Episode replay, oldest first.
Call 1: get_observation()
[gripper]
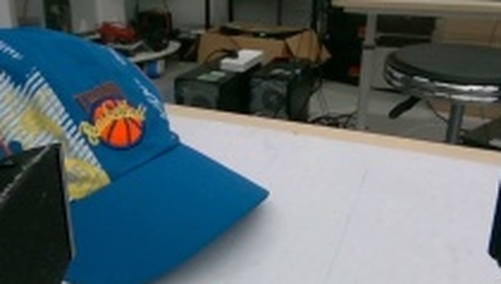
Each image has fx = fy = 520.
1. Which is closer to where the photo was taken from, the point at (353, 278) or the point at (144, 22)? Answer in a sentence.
For the point at (353, 278) versus the point at (144, 22), closer to the camera is the point at (353, 278).
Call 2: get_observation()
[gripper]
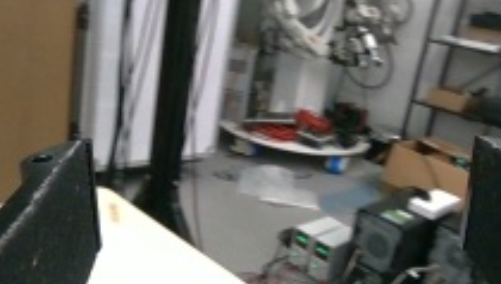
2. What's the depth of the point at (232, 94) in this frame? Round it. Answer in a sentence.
By my estimate, the point at (232, 94) is 334 centimetres from the camera.
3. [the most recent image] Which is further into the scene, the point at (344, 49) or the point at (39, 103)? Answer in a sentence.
Of the point at (344, 49) and the point at (39, 103), the more remote from the camera is the point at (344, 49).
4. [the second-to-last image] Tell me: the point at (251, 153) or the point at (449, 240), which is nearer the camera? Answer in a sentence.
The point at (251, 153) and the point at (449, 240) differ in depth, and the closer of them is the point at (449, 240).
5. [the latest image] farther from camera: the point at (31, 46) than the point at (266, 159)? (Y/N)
N.
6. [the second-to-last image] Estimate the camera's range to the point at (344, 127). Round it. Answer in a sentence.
The camera is separated from the point at (344, 127) by 222 centimetres.
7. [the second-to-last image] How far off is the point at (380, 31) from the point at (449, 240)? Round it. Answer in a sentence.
The segment joining the point at (449, 240) and the point at (380, 31) has a length of 258 centimetres.
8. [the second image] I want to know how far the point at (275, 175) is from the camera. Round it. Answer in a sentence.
Seen from the camera, the point at (275, 175) lies at a depth of 290 centimetres.
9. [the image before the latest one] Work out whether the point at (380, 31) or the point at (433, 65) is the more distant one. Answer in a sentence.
As for the point at (380, 31) and the point at (433, 65), the farther away is the point at (380, 31).
